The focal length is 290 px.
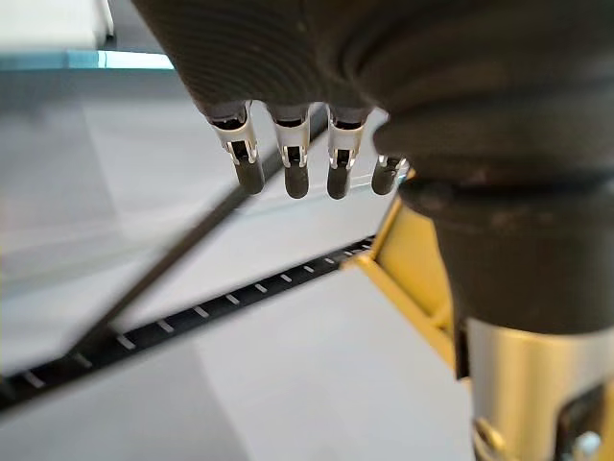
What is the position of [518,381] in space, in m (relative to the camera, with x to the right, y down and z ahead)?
(0.045, 0.032, 0.066)

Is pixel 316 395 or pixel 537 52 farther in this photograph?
pixel 316 395

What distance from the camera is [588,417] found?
6.0cm

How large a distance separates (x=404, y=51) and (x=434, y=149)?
20 millimetres

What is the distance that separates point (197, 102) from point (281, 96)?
0.092 feet

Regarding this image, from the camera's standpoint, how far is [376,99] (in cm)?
7.0

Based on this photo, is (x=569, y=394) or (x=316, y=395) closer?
(x=569, y=394)

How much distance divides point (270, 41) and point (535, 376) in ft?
0.319

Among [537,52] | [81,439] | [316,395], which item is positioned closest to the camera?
[537,52]

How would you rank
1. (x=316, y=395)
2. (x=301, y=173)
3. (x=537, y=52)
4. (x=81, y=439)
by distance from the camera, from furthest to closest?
(x=316, y=395), (x=81, y=439), (x=301, y=173), (x=537, y=52)

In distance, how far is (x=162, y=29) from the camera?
70 mm

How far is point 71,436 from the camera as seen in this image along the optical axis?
0.558m

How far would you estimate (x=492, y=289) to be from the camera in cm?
6.4

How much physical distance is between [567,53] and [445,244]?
39mm

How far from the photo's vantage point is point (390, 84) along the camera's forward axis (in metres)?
0.064

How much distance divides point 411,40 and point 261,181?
123 mm

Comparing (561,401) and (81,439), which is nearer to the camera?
(561,401)

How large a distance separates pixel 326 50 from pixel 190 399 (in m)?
0.765

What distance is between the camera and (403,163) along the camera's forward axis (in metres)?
0.146

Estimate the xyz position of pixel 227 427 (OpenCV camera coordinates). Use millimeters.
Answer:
(-195, 410, 632)

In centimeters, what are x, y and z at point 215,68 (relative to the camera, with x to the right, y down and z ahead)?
(-2.8, -4.6, 7.9)

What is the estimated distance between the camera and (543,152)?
0.165ft

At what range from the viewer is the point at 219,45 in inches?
2.84
